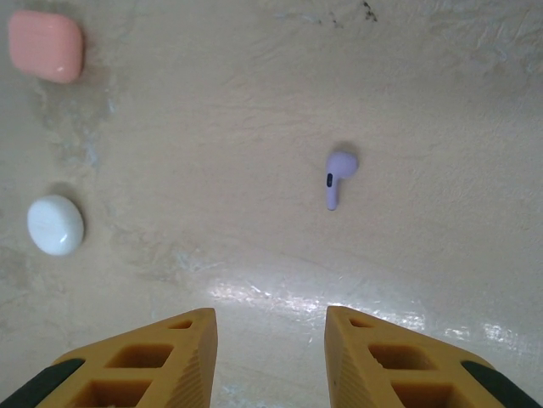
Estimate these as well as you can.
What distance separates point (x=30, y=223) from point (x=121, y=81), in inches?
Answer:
Best guess: 5.6 in.
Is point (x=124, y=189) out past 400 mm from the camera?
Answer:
no
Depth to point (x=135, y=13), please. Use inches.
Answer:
Approximately 8.6 in.
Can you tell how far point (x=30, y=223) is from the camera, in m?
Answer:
It's about 0.268 m away.
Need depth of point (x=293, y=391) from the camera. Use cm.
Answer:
Close to 22.9 cm.
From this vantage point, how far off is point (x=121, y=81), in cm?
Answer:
Close to 23.3 cm.
